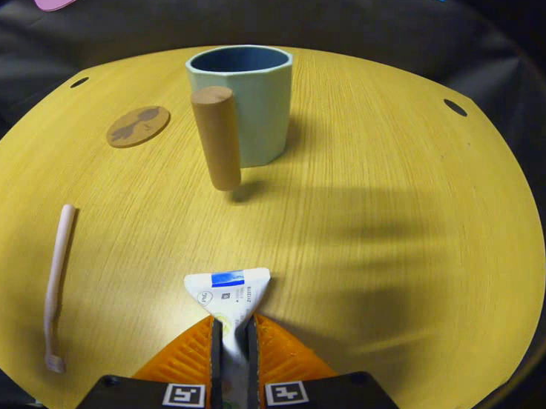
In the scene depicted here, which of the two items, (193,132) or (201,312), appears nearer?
(201,312)

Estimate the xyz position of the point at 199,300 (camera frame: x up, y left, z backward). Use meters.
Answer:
(-0.063, 0.041, -0.123)

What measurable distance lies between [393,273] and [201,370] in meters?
0.15

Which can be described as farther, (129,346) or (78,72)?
(78,72)

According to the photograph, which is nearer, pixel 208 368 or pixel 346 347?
pixel 208 368

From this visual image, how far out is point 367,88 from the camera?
1.023ft

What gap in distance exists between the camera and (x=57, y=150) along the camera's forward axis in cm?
22.9

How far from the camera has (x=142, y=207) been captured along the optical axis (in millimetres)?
182

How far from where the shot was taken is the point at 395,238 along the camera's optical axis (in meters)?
0.17

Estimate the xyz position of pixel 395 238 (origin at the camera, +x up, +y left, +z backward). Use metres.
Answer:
(-0.029, -0.102, -0.174)

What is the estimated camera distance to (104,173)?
20.3 cm

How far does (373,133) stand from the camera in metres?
0.24

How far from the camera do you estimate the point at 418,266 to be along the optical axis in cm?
16.2

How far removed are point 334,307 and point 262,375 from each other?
0.09 meters

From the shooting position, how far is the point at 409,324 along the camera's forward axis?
13.6 cm

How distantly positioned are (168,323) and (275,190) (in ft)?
0.47

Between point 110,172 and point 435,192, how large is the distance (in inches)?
13.29

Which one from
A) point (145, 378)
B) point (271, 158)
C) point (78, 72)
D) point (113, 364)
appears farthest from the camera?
point (78, 72)

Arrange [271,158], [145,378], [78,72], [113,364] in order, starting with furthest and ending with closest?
[78,72] > [271,158] > [113,364] > [145,378]

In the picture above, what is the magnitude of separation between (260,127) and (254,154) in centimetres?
3.1

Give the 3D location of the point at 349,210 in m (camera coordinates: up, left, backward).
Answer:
(-0.004, -0.062, -0.187)

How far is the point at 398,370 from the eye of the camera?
11.5 cm

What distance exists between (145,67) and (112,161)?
32.9 cm
